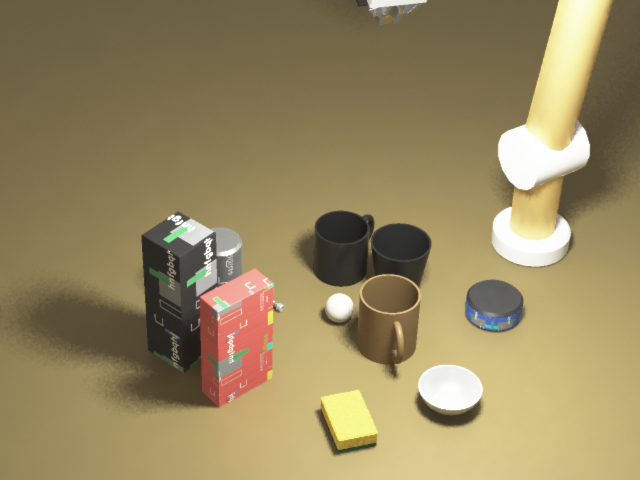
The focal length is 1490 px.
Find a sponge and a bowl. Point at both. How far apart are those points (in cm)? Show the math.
Sponge: pixel (348, 421), depth: about 201.5 cm
Bowl: pixel (450, 389), depth: about 210.1 cm
Offset across the image: about 15.0 cm
Depth offset = 210.1 - 201.5 = 8.6 cm
Straight-line distance = sqrt(offset across the image^2 + depth offset^2) = sqrt(15.0^2 + 8.6^2) = 17.3 cm
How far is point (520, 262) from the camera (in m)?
2.320
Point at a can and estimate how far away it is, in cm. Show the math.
Location: (494, 305)
Edges: (465, 305), (522, 305)
Apparent size = 522 - 465 = 57 px
Real size: about 8.4 cm
Depth = focal length * real size / apparent size = 1490 * 8.4 / 57 = 219.6 cm
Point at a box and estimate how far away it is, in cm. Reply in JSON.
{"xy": [236, 337], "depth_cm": 201.0}
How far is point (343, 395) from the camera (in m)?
2.053
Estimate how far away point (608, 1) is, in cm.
202.4
